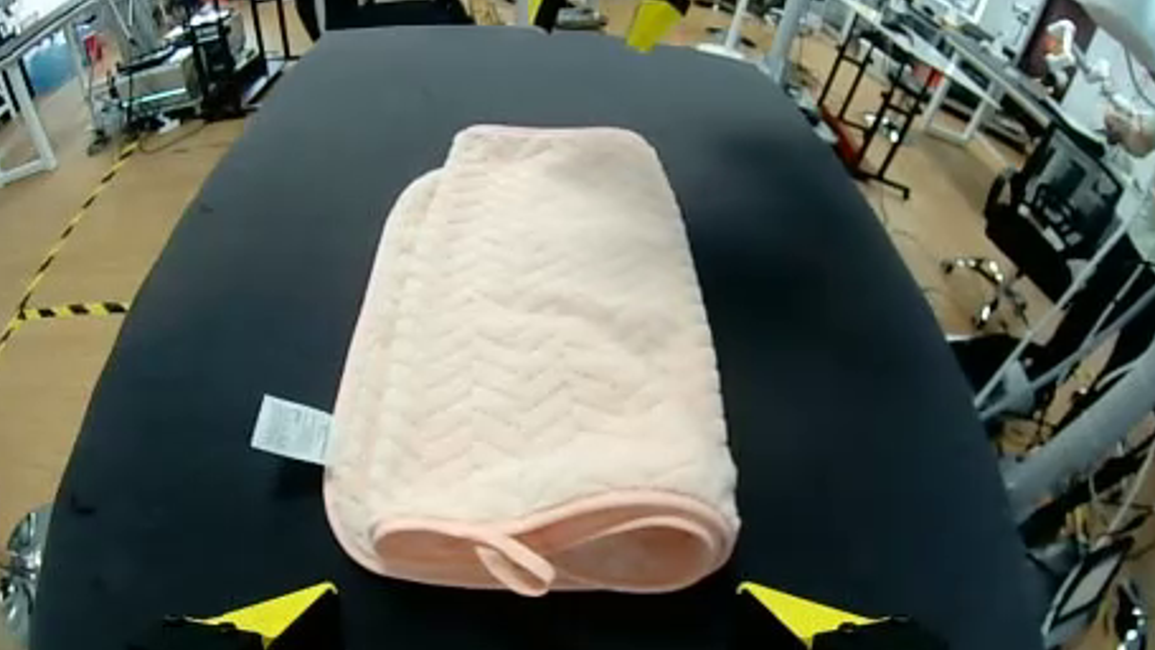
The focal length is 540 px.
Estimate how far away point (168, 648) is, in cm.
6.3
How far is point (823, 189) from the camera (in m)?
0.487
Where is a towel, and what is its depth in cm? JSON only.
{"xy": [526, 445], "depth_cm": 24.0}
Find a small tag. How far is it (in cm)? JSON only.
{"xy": [290, 432], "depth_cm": 26.7}
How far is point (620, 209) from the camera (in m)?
0.350
